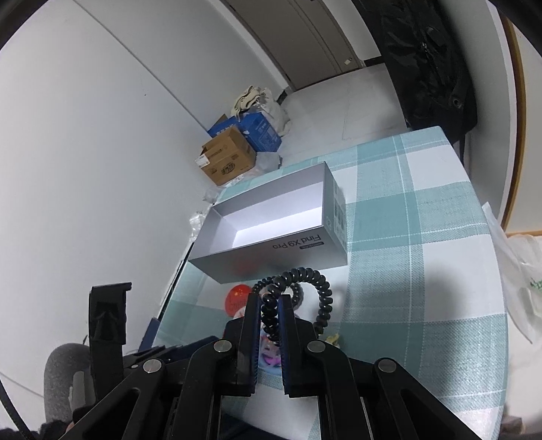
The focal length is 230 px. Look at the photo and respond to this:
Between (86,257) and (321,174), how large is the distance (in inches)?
38.92

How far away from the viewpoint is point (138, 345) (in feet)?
2.748

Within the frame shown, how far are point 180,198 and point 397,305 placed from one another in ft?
3.919

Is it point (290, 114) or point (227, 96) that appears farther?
point (290, 114)

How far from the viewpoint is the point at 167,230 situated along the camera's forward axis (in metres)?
1.094

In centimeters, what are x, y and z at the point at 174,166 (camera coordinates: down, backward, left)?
(-30.0, -116.5, 52.7)

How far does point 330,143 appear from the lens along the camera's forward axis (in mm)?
1209

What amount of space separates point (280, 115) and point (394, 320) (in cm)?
167.1

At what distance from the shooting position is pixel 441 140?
0.236 metres

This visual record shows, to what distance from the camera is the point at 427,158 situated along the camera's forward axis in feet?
0.777

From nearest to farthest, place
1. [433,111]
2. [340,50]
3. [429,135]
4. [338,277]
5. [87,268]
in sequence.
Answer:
[338,277]
[429,135]
[433,111]
[87,268]
[340,50]

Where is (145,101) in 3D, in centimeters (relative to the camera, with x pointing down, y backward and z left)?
(-68.6, -102.7, 69.1)

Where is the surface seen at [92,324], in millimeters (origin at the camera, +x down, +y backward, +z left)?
(61, -97, 110)

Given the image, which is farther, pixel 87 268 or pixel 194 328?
pixel 87 268

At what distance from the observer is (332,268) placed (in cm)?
22.3

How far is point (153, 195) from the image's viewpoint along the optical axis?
1053mm

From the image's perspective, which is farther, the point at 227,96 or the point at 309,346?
the point at 227,96

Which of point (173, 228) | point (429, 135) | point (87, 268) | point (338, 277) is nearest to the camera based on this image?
point (338, 277)

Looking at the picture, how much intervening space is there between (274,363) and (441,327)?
0.147 m

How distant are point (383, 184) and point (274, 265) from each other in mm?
164

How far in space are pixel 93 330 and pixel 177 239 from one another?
1.108 m

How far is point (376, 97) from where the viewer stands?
1.284 metres

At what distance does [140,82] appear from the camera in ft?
3.249
